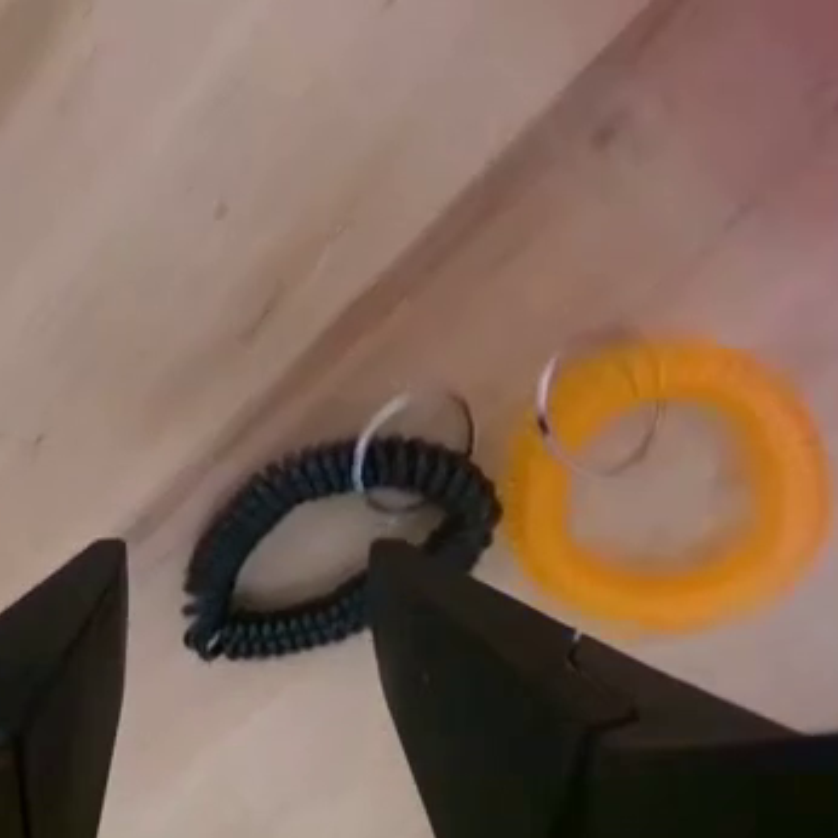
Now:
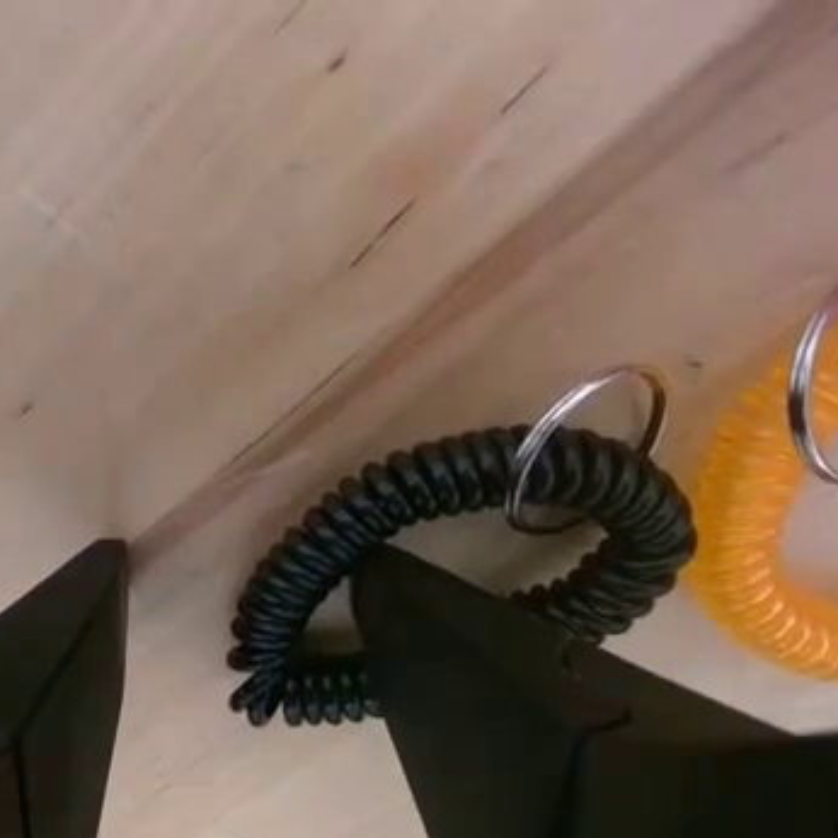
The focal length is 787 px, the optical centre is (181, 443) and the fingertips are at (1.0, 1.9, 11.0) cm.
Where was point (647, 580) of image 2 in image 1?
[474, 546]
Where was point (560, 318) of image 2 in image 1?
[392, 368]
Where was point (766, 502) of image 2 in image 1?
[549, 490]
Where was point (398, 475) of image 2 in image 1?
[288, 472]
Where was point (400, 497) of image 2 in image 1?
[288, 487]
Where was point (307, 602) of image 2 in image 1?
[233, 567]
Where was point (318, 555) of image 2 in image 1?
[236, 533]
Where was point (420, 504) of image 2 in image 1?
[301, 491]
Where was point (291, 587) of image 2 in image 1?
[222, 557]
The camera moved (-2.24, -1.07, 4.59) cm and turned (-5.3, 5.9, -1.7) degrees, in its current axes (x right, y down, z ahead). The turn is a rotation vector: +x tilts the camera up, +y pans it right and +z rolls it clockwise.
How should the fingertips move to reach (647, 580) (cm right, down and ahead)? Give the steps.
Match in image 1: (474, 546)
Lens distortion: small
Without the rotation = (474, 546) rotated by (5.3, -5.9, 1.7) degrees = (381, 478)
Shift in x = 381 - 647 = -266 px
Pixels from centre = 381 - 181 = 200 px
Depth = (focal length · move right - pixels from centre · move ahead) / shift = (787 · (-2.24) - 200 · 4.59) / (-266) = (-1762.88 - 918) / (-266) = -2680.88 / (-266) = 10.1 cm
Right of the camera = (x - centre x) · depth / focal length = (647 - 181) · 10.1 / 787 = 6.0 cm
Down from the camera = (y - centre y) · depth / focal length = (580 - 443) · 10.1 / 787 = 1.8 cm
Offset = (right, down, depth) - fingertips = (6.0, 1.8, 10.1) - (1.0, 1.9, 11.0) = (5.0, -0.1, -0.9) cm
Between the fingers? no
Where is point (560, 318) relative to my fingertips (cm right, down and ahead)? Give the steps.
Match in image 1: (392, 368)
Lens distortion: small
Without the rotation = (392, 368) rotated by (5.3, -5.9, 1.7) degrees = (312, 301)
Shift in x = 312 - 560 = -248 px
Pixels from centre = 312 - 181 = 131 px
Depth = (focal length · move right - pixels from centre · move ahead) / shift = (787 · (-2.24) - 131 · 4.59) / (-248) = (-1762.88 - 601.29) / (-248) = -2364.17 / (-248) = 9.5 cm
Right of the camera = (x - centre x) · depth / focal length = (560 - 181) · 9.5 / 787 = 4.6 cm
Down from the camera = (y - centre y) · depth / focal length = (318 - 443) · 9.5 / 787 = -1.5 cm
Offset = (right, down, depth) - fingertips = (4.6, -1.5, 9.5) - (1.0, 1.9, 11.0) = (3.6, -3.4, -1.5) cm
Between the fingers? no
